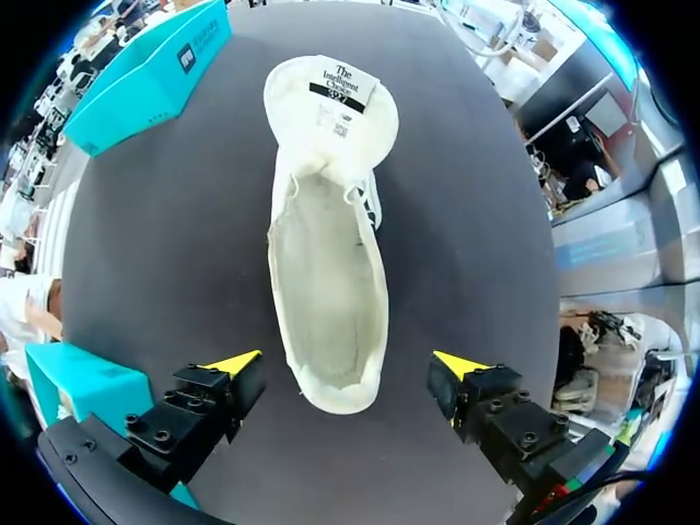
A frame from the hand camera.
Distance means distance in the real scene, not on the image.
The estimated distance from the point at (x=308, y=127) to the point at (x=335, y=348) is 19.3 centimetres.
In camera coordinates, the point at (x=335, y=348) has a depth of 22.0 centimetres.
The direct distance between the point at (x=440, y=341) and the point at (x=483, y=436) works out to 20.9 centimetres.
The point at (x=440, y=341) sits 24.3 centimetres from the camera.
